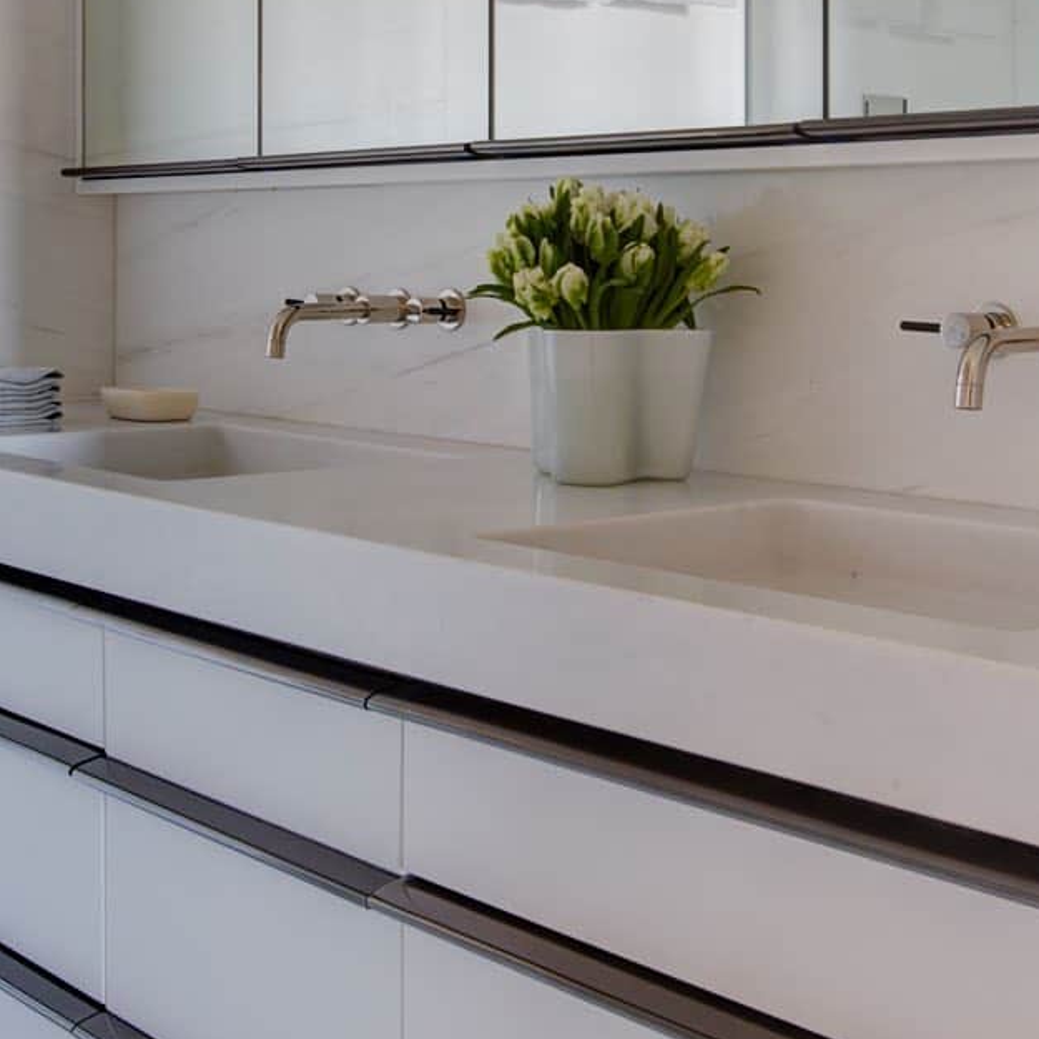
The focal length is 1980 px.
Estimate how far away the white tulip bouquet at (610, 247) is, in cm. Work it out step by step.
Edge pixels: (466, 293), (755, 293)
True size ≈ 28.5 cm
Size in pixels = 755 − 466 = 289 px
Depth = focal length × true size / size in pixels = 1980 × 28.5 / 289 = 195.3 cm
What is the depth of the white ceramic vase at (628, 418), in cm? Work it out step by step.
Edge pixels: (529, 408), (702, 408)
True size ≈ 16.8 cm
Size in pixels = 702 − 529 = 173 px
Depth = focal length × true size / size in pixels = 1980 × 16.8 / 173 = 192.3 cm
